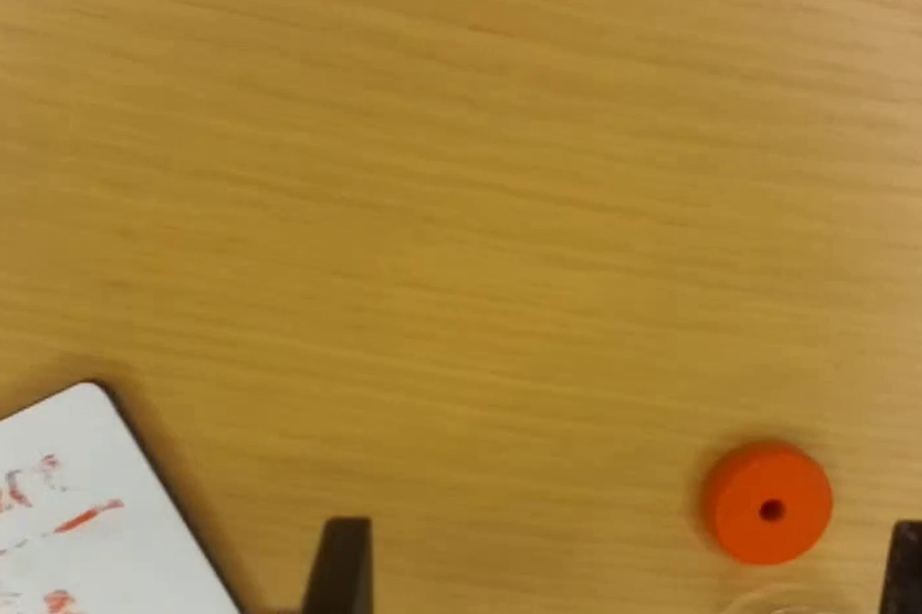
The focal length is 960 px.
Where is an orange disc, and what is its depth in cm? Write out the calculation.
Location: (769, 488)
Endpoints: (705, 503), (832, 503)
Apparent size = 832 - 705 = 127 px
Actual size ~ 3.7 cm
Depth = focal length * actual size / apparent size = 960 * 3.7 / 127 = 28.0 cm
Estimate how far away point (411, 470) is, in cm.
28.2
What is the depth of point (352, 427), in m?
0.277
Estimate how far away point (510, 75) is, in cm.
24.9
